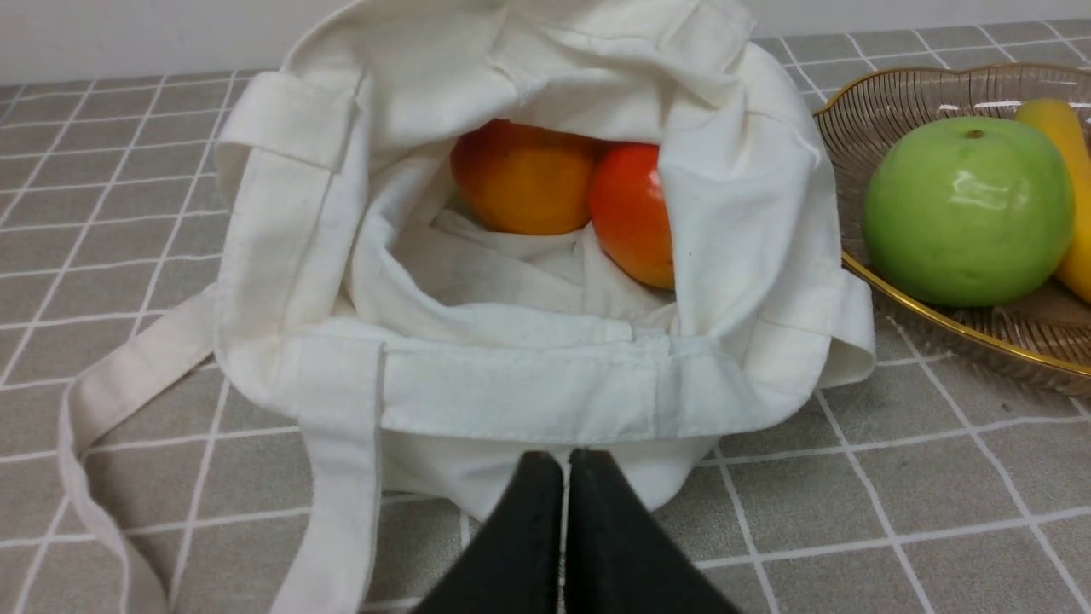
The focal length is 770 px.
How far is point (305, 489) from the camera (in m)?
0.27
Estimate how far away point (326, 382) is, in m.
0.21
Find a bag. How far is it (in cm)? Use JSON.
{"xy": [453, 344], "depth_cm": 21.5}
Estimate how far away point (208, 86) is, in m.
0.51
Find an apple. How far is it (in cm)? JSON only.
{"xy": [967, 201], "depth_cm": 29.0}
